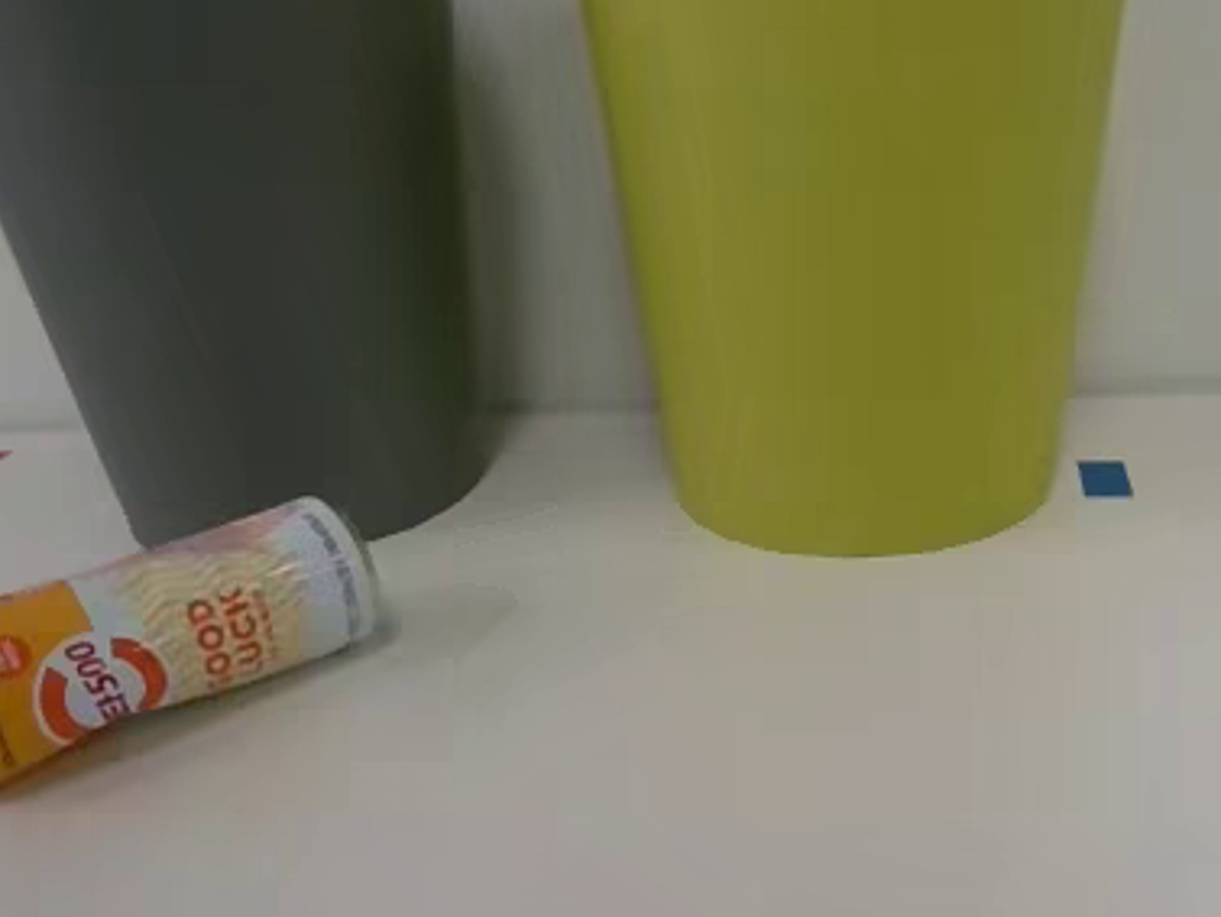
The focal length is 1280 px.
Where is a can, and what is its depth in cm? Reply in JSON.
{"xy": [8, 688], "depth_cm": 35.5}
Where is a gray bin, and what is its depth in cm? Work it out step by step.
Pixel: (241, 212)
Edges: (12, 244), (461, 217)
Size in pixels = sqrt((461 - 12)**2 + (244 - 217)**2) = 450 px
Physical size ~ 16.4 cm
Distance from the camera = focal length * physical size / size in pixels = 1280 * 16.4 / 450 = 46.6 cm
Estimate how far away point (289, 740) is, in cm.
38.7
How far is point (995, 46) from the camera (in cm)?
38.3
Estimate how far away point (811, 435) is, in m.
0.448
